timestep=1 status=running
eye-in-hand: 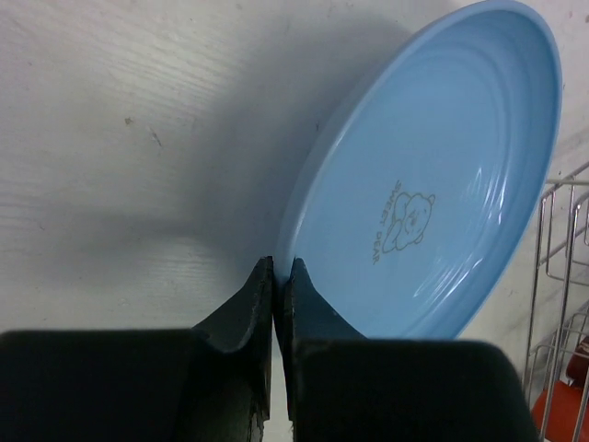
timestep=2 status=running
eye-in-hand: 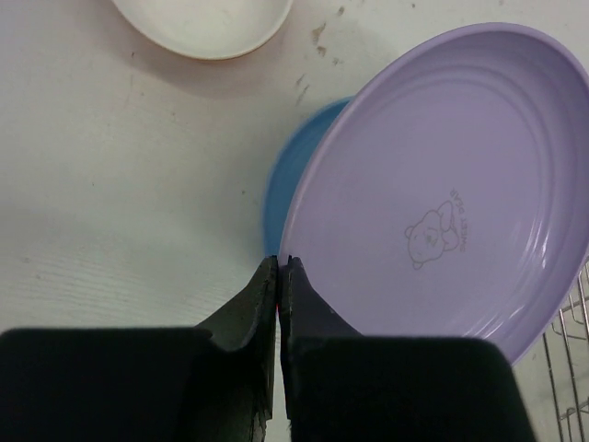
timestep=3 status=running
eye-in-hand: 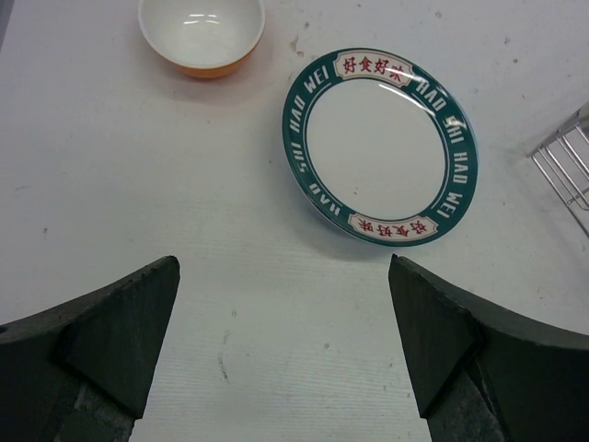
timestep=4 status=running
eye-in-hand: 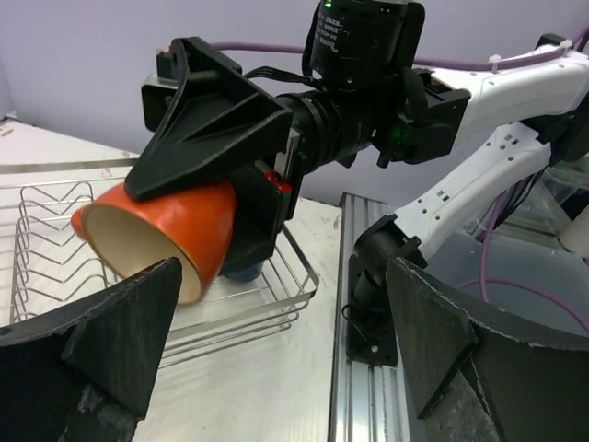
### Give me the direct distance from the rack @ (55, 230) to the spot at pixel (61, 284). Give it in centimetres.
10.7 cm.

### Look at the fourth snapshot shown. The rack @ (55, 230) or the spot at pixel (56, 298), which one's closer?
The spot at pixel (56, 298).

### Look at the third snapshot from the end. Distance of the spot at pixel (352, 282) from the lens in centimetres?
17.3 cm.

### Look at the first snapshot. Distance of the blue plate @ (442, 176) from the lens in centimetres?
19.1 cm.

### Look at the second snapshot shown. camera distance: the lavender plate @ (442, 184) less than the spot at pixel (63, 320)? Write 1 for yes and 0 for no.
1

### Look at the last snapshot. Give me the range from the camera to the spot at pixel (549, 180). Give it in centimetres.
101.3 cm.

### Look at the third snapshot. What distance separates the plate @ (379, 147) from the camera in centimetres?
36.6 cm.

